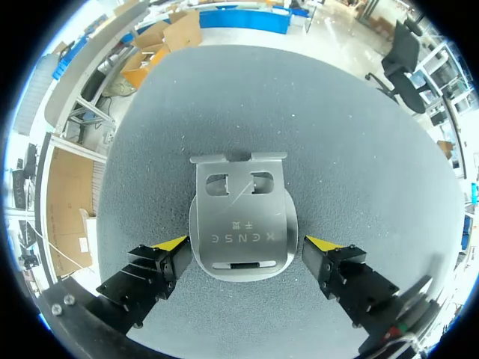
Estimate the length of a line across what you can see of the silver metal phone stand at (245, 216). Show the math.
Physical size ≈ 8.5 cm
Edge pixels: (189, 220), (295, 213)
Apparent size = √((295 - 189)² + (220 - 213)²) = 106 px
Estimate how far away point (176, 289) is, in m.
0.112
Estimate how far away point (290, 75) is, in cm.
13.8
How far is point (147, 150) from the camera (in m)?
0.127
